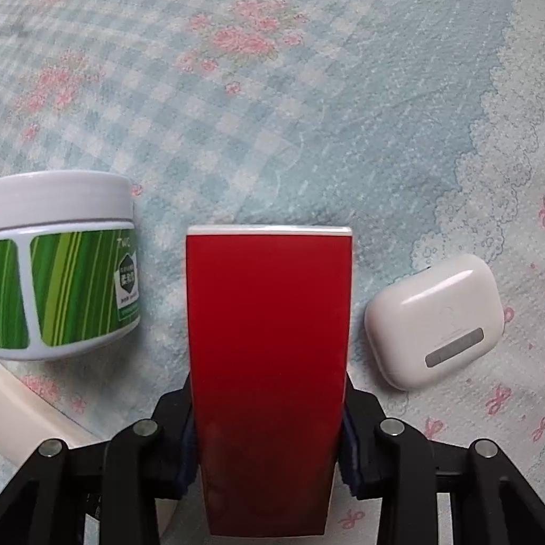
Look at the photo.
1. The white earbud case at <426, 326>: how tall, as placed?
0.6in
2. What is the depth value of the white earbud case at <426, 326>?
4.2in
